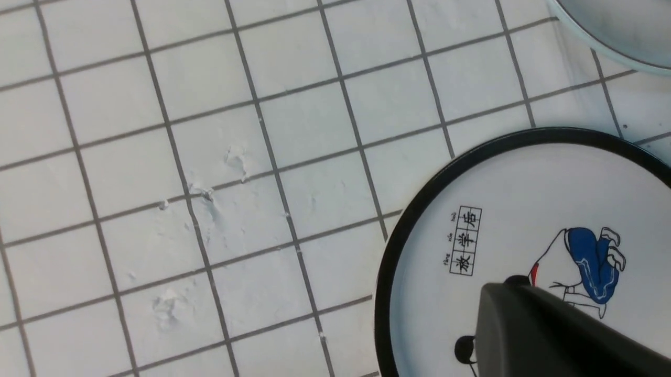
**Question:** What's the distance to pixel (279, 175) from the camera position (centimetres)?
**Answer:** about 25.0 centimetres

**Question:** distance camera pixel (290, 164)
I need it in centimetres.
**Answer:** about 25.0 centimetres

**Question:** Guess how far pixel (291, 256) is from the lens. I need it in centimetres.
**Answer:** about 24.9 centimetres

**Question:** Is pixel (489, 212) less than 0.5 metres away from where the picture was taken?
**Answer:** yes

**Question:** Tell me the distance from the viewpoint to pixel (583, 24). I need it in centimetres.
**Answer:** about 24.7 centimetres

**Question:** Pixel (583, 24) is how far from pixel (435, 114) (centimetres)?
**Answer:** about 8.8 centimetres

